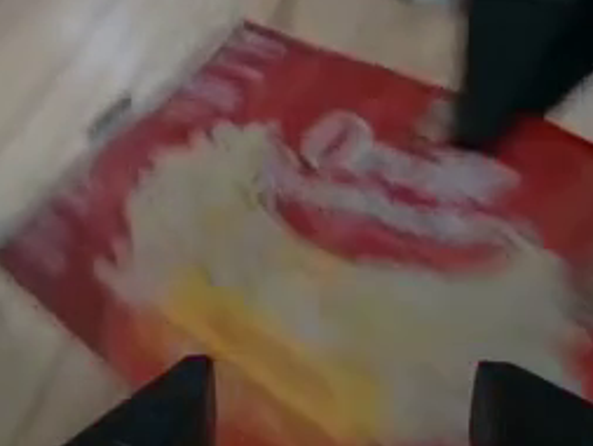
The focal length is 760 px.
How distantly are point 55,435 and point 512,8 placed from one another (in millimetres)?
197

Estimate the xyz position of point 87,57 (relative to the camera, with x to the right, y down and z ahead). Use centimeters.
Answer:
(-12.7, -10.0, 46.4)

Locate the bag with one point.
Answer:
[399,282]

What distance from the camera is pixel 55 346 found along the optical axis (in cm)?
28.8

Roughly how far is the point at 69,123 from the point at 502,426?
0.360 m

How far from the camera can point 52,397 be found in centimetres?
26.9

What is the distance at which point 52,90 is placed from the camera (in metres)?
0.439

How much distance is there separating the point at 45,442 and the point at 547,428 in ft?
0.703

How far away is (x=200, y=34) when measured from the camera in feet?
1.536

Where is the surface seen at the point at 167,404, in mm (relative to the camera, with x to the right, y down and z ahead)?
(-15, 21, 86)

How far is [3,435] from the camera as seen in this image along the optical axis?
0.850ft

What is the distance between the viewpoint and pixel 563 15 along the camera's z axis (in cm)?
17.2

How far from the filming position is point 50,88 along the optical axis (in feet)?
1.451

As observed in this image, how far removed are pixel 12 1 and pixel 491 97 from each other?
1.509ft

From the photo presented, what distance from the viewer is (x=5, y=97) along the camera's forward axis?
1.450 ft
